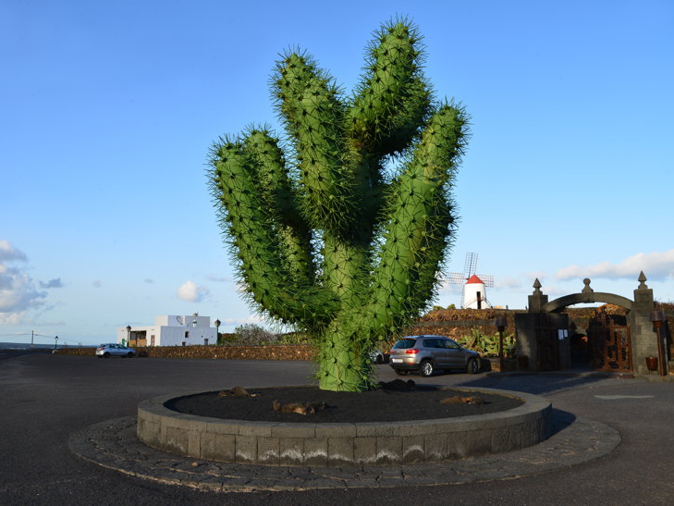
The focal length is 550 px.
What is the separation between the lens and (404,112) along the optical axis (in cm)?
901

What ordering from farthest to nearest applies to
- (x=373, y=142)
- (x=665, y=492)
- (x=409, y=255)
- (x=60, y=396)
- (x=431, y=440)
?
(x=60, y=396) → (x=373, y=142) → (x=409, y=255) → (x=431, y=440) → (x=665, y=492)

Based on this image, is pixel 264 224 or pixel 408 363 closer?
pixel 264 224

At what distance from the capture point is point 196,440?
666cm

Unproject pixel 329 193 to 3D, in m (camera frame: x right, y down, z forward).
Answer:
(-0.11, -0.85, 7.96)

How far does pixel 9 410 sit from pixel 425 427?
893 cm

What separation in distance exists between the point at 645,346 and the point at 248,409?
1756 cm

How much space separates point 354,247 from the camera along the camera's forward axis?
9000 mm

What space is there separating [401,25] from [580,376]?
15767 mm

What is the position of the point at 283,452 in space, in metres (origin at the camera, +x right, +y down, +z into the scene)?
(-0.60, 2.24, 6.22)

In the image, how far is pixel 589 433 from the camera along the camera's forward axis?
27.2ft

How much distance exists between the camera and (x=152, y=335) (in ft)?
251

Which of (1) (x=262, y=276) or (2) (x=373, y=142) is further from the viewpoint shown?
(2) (x=373, y=142)

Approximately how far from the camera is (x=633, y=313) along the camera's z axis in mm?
20744

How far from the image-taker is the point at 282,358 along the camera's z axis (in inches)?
1526

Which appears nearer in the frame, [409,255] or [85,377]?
[409,255]

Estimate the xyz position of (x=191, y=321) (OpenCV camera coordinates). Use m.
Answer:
(-20.70, 9.74, 79.11)

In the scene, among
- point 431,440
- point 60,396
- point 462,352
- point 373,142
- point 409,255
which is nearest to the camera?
point 431,440

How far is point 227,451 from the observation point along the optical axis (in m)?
6.43

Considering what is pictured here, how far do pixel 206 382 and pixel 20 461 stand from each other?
11.2m

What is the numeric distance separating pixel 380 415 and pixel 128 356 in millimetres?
47449

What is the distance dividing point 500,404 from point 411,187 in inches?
148

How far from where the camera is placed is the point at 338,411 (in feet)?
24.6
